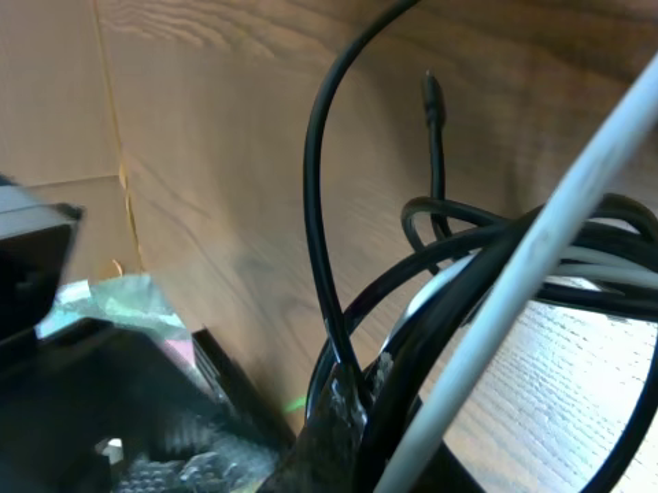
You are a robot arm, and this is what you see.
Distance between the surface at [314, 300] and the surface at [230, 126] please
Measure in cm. 17.9 centimeters.
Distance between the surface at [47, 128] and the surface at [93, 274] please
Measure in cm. 31.5 centimeters.
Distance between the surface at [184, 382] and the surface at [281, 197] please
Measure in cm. 21.4 centimeters.
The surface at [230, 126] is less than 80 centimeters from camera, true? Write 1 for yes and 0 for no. 1
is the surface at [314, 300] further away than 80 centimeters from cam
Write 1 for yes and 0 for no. 0
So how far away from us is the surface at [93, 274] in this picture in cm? 95.4 centimeters.
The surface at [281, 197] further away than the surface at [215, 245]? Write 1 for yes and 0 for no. 0
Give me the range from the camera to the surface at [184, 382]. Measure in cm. 17.2 centimeters.
